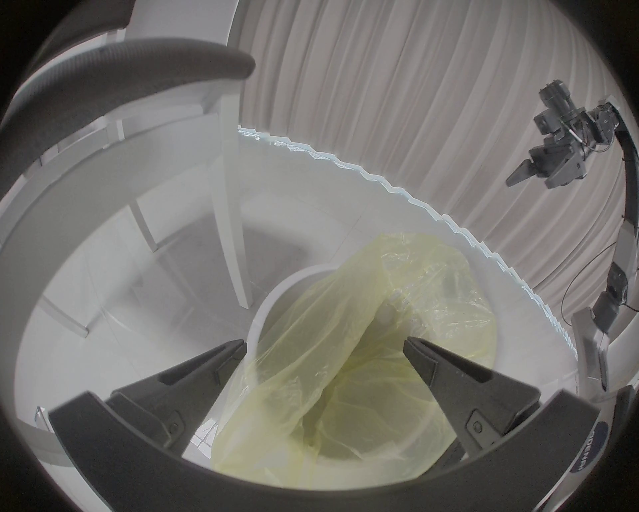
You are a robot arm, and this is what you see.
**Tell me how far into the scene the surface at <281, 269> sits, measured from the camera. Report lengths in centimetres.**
approx. 49.6 cm

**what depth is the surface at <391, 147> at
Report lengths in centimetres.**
approx. 101.2 cm

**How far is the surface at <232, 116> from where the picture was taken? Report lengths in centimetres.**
approx. 12.4 cm

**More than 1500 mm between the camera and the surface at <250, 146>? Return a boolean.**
false

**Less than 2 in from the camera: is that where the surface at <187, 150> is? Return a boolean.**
false

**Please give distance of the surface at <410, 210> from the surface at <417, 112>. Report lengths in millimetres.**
approx. 646 mm

